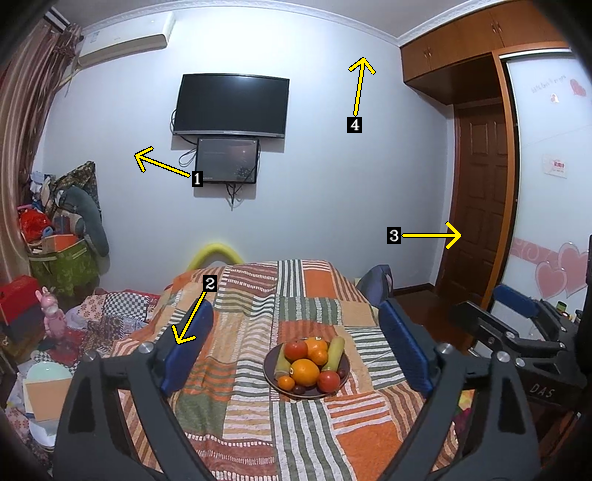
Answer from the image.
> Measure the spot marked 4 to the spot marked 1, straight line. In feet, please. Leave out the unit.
6.2
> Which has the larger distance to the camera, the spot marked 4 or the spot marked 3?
spot marked 3
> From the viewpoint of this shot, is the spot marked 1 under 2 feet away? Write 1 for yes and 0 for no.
0
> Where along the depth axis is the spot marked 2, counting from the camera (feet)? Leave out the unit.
0.3
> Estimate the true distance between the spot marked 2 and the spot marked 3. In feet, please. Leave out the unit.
7.8
